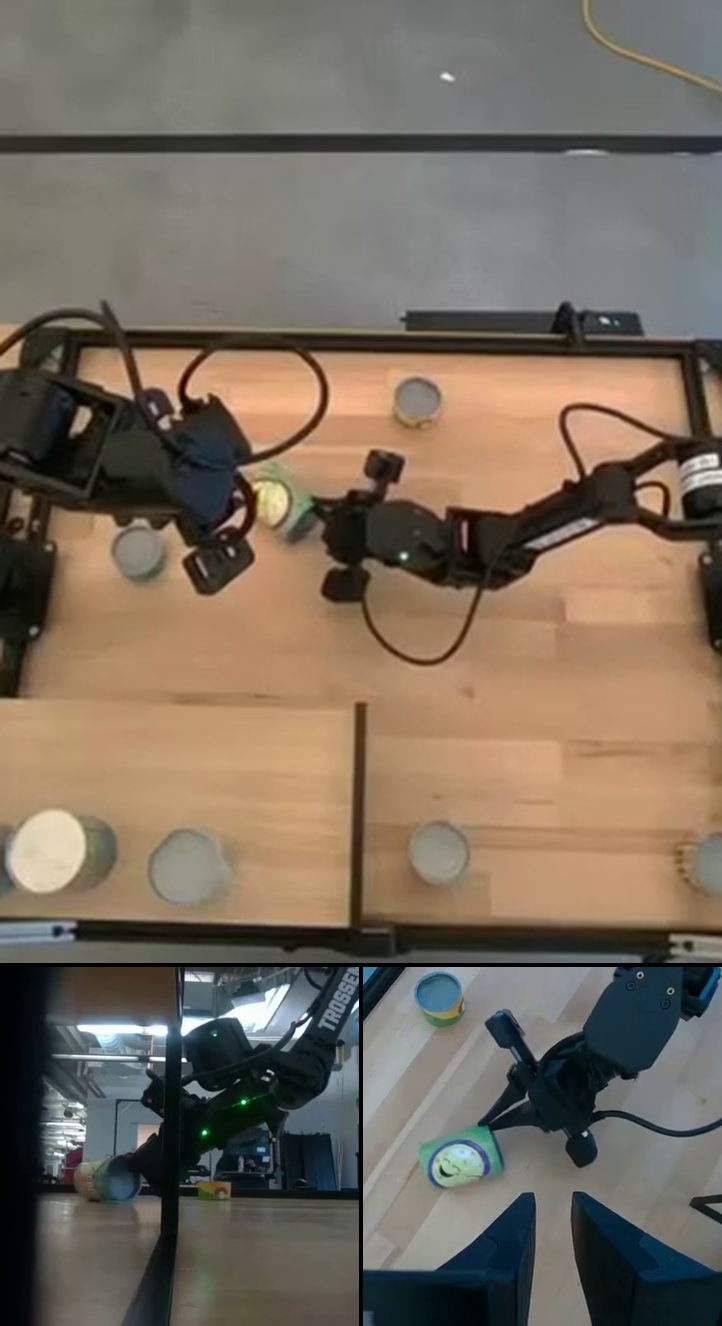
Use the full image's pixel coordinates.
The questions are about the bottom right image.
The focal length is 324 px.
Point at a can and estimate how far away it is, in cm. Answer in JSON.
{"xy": [460, 1159], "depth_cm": 35.9}
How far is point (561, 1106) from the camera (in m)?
0.290
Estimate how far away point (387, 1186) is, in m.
0.416
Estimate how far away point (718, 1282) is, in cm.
3.7
